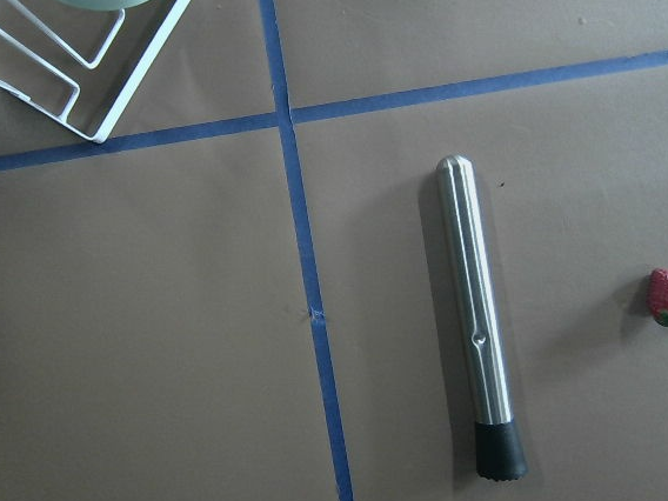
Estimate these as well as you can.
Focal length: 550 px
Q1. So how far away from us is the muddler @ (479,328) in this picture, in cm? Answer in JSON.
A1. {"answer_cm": 35.0}

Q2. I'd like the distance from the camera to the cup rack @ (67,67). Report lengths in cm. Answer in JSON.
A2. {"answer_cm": 35.5}

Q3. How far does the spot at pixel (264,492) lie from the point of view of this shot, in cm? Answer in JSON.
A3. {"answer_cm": 36.5}

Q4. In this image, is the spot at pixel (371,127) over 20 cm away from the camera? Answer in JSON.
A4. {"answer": true}

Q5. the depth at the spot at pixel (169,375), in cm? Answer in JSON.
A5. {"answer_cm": 36.2}

